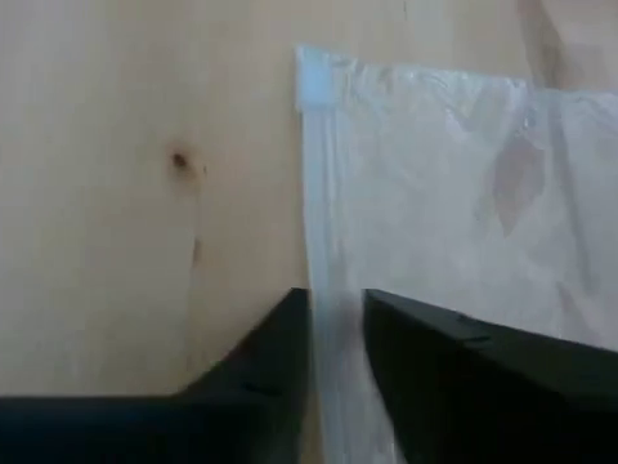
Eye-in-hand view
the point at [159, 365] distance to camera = 9 cm
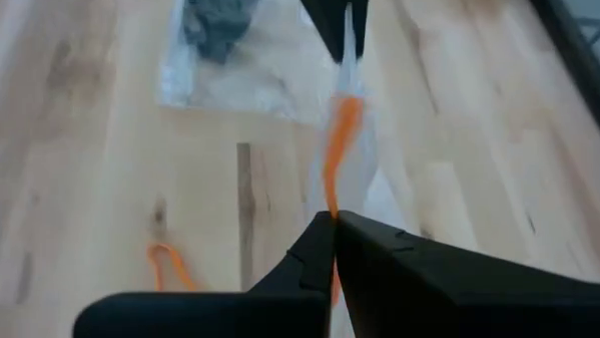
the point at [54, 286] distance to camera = 18 cm
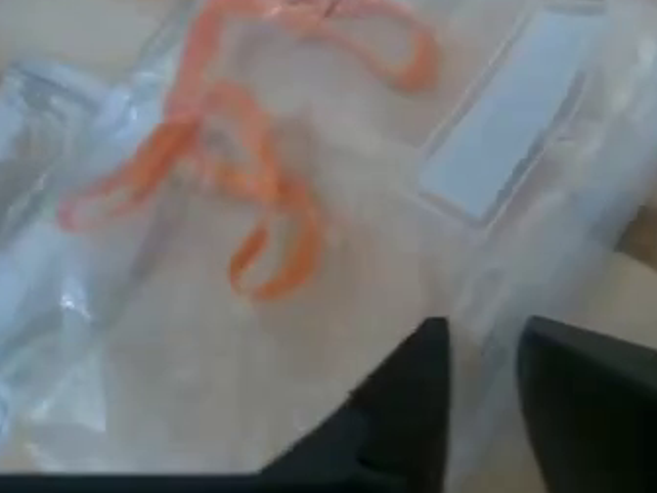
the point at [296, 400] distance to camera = 14 cm
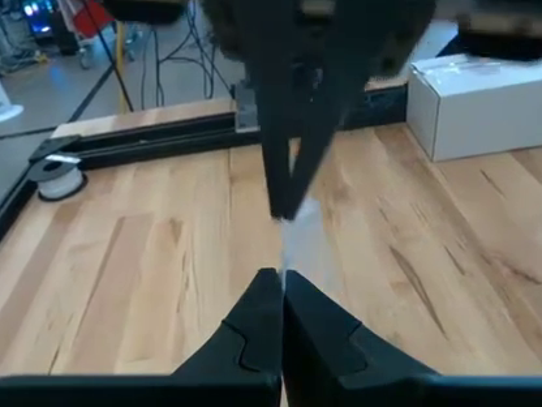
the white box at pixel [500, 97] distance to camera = 44 cm
